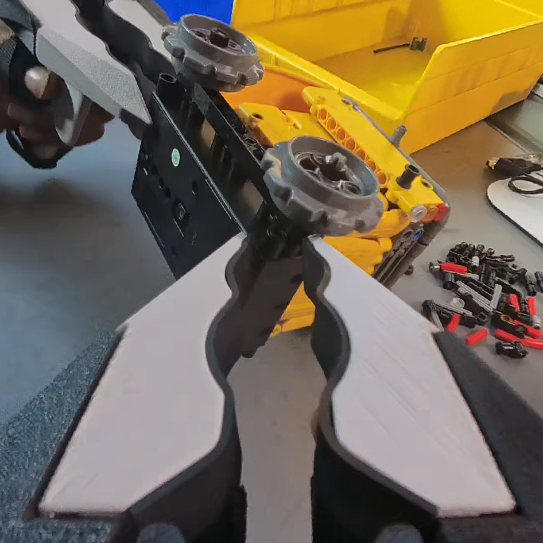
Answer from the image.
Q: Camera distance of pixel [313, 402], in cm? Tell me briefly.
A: 22.3 centimetres, roughly.
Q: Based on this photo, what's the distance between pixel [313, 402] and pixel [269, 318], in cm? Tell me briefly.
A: That's roughly 7.5 centimetres.
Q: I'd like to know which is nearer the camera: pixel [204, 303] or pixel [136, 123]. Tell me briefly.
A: I'd say pixel [204, 303].
